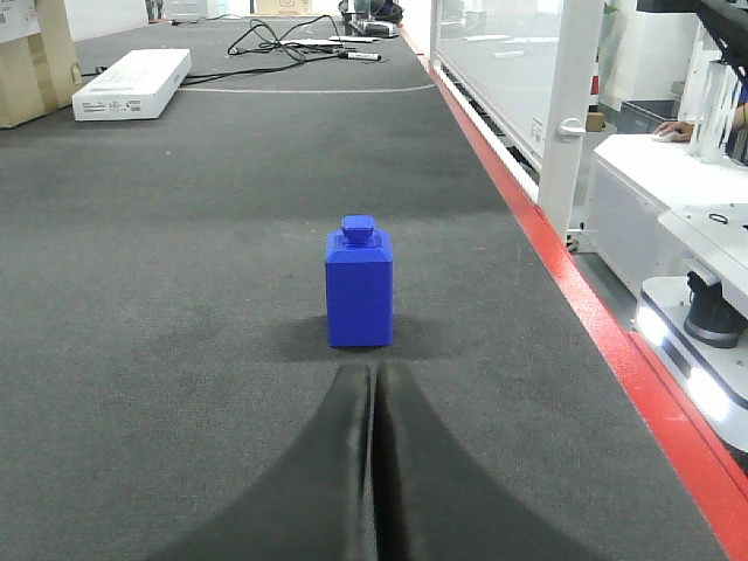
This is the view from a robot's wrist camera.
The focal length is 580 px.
Is it true or false that the red strip lies on the side of the small bright blue plastic block at 359,265 opposite the left? true
After turning this image a quarter turn counterclockwise, is the small bright blue plastic block at 359,265 below or above the red strip? below
